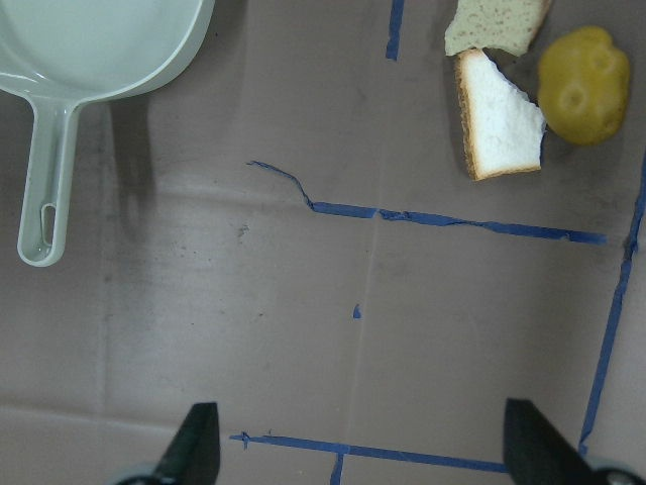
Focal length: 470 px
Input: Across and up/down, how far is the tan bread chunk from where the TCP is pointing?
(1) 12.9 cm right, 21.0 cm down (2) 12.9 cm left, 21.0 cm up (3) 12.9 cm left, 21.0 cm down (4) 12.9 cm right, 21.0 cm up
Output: (4) 12.9 cm right, 21.0 cm up
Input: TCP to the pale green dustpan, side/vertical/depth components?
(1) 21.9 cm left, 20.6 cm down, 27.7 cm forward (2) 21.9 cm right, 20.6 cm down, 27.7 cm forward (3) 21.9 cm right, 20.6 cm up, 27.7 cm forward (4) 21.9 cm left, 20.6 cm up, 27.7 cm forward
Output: (4) 21.9 cm left, 20.6 cm up, 27.7 cm forward
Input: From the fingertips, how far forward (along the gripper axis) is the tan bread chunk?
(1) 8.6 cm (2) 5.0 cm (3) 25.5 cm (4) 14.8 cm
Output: (3) 25.5 cm
